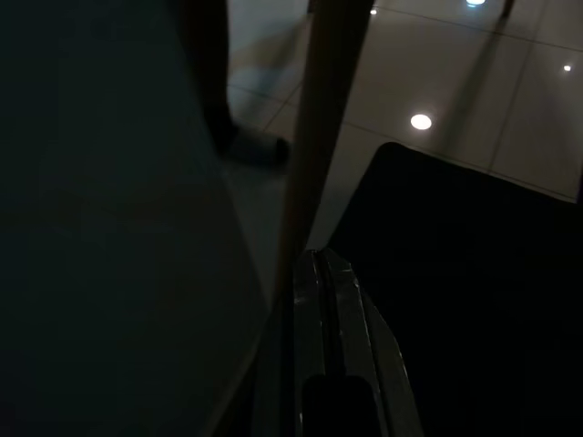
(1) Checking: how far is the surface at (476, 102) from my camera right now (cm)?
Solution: 101.2 centimeters.
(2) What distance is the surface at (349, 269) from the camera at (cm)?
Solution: 9.2 centimeters.
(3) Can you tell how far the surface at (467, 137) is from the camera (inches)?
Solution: 37.2 inches.
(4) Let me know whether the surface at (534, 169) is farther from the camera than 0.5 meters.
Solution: Yes.
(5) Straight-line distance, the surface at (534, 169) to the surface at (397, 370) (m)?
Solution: 0.995 meters.
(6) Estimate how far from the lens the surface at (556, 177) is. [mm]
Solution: 867 millimeters.
